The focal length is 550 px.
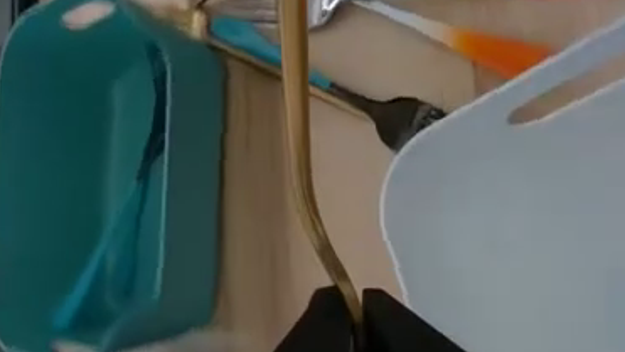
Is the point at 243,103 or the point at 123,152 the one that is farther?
the point at 123,152

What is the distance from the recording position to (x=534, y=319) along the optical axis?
0.690 feet

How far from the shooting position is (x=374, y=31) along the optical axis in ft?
0.903

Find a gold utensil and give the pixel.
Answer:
[300,137]

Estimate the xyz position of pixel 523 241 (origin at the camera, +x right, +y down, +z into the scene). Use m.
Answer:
(0.085, 0.027, 0.217)

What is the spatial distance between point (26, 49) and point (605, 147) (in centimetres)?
33.5

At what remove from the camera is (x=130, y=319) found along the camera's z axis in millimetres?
260

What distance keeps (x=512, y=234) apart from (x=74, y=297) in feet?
0.902

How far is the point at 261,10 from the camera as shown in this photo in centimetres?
32.3

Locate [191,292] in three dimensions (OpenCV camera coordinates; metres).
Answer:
(-0.066, 0.064, 0.294)

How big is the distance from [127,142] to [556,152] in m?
0.287

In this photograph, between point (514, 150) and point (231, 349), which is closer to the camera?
point (514, 150)

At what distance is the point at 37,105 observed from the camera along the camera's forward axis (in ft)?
1.200

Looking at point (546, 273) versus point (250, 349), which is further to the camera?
point (250, 349)

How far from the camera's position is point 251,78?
1.065ft

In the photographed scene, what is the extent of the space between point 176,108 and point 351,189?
0.334 feet

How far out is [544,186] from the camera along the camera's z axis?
216 mm

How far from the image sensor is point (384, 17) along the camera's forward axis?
27.3cm
